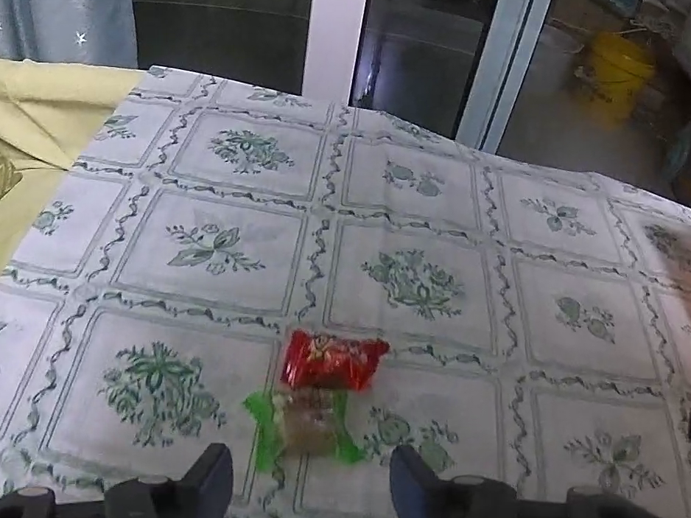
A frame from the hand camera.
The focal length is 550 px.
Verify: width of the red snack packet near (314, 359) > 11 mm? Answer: Yes
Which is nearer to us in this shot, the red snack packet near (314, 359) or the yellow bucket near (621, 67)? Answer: Depth-wise, of the red snack packet near (314, 359) and the yellow bucket near (621, 67), the nearer is the red snack packet.
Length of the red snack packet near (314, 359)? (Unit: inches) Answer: The true length of the red snack packet near (314, 359), not its pixel size, is 1.5 in.
